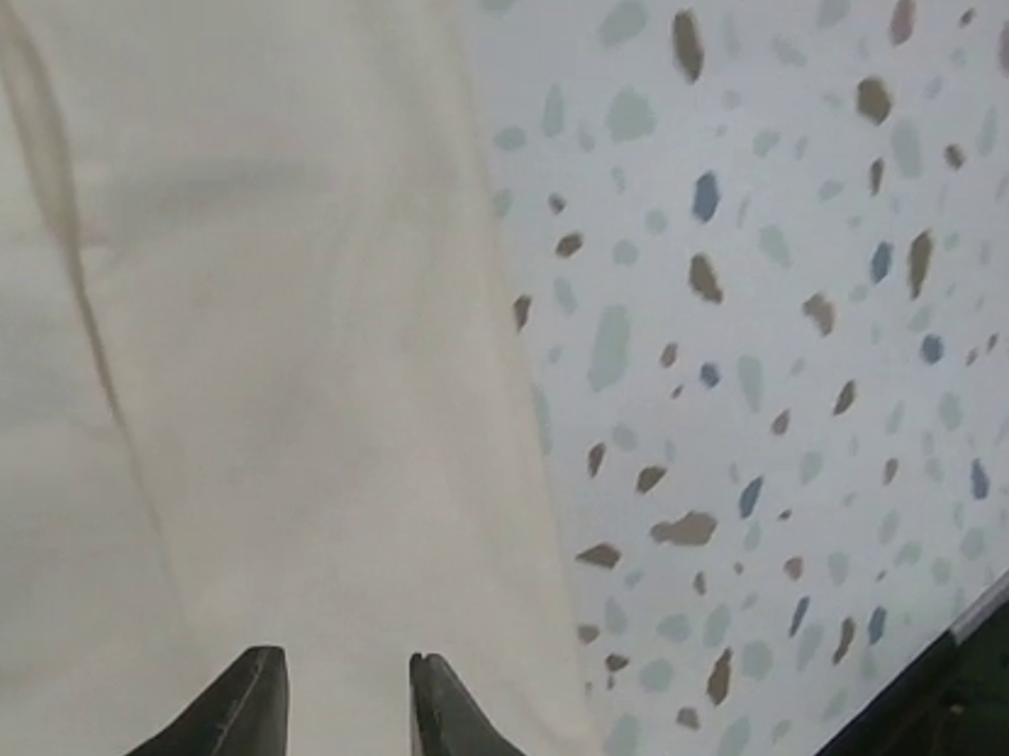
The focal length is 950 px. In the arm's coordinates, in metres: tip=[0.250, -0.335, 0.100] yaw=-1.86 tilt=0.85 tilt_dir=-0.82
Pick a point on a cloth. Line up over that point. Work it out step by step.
Cloth: at (59, 347)
Going straight down, the gripper lands at: (166, 570)
Error right in the picture ≈ -0.023 m
Error up in the picture ≈ 0.052 m
Picture right, in the arm's axes = (cos(yaw), sin(yaw)) = (cos(-1.86), sin(-1.86)) = (-0.285, -0.958)
Picture up, in the arm's axes = (-sin(yaw), cos(yaw)) = (0.958, -0.285)
Move = error right * picture right + error up * picture up = -0.023 * (-0.285, -0.958) + 0.052 * (0.958, -0.285) = (0.056, 0.007) m
New position = tip + move = (0.250, -0.335) + (0.056, 0.007) = (0.306, -0.328) m
Distance to move = sqrt(0.056^2 + 0.007^2) = 0.056 m
Lined up before moving (within 0.02 m)? 0.056 >= 0.02, so no
